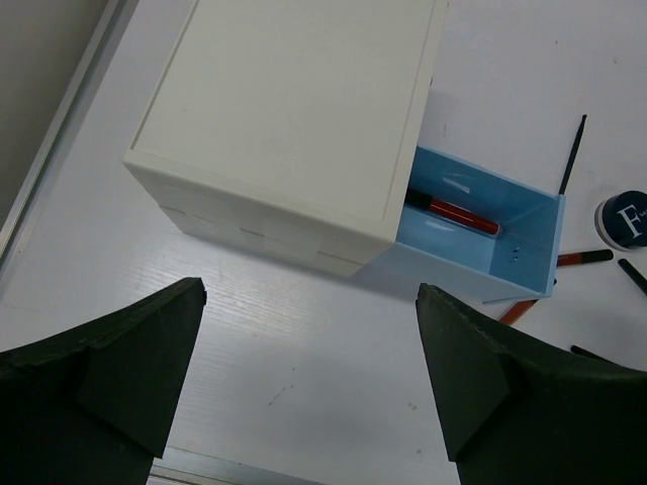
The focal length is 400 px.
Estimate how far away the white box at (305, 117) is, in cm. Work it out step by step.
Actual size ≈ 16.4 cm
Edge pixels: (159, 84), (415, 142)
Size in the image = sqrt((415 - 159)^2 + (142 - 84)^2) = 262 px
Depth = focal length * actual size / size in the image = 400 * 16.4 / 262 = 25.0 cm
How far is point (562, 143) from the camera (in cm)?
46.4
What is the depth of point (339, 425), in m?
0.36
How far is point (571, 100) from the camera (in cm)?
48.1
